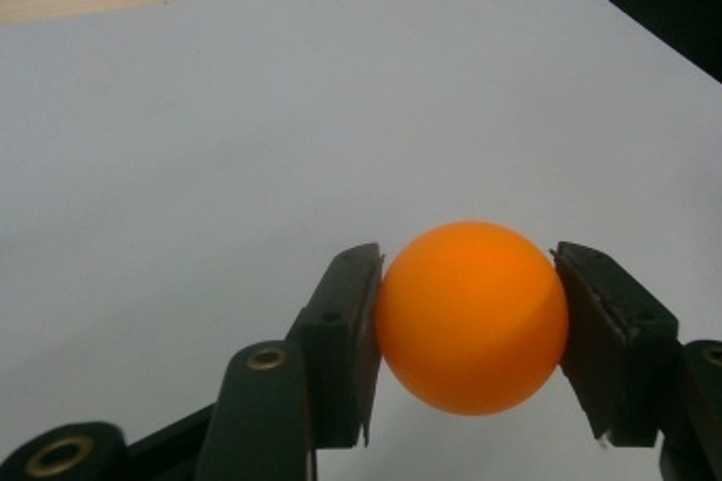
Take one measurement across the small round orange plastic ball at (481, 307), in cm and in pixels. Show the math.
Actual size ≈ 3.3 cm
Edge pixels: (405, 384), (539, 251)
Apparent size = √((539 − 405)² + (384 − 251)²) = 189 px
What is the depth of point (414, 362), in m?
0.076
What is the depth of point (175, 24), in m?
0.263
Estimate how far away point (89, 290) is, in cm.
17.1
